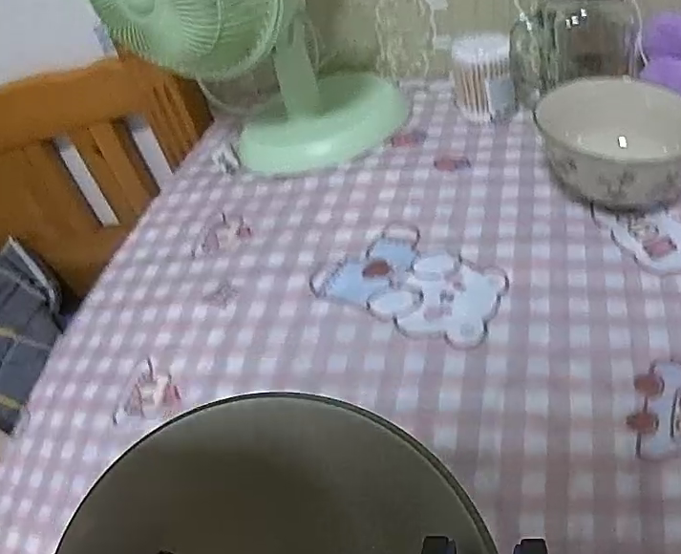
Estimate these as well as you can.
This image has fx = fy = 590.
Q1. Estimate depth: the smaller patterned bowl. Don't guess: give "can't see it" if it isn't shown.
A1. 40.2 cm

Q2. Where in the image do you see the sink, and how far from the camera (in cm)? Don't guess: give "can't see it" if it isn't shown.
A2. can't see it

Q3. How much depth separates the surface at (591, 479) from the surface at (119, 79)?
A3. 42.8 cm

Q4. Which is the more faraway one, the surface at (66, 263) or the surface at (244, 549)?
A4. the surface at (66, 263)

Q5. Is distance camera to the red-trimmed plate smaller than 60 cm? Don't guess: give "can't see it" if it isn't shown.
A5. can't see it

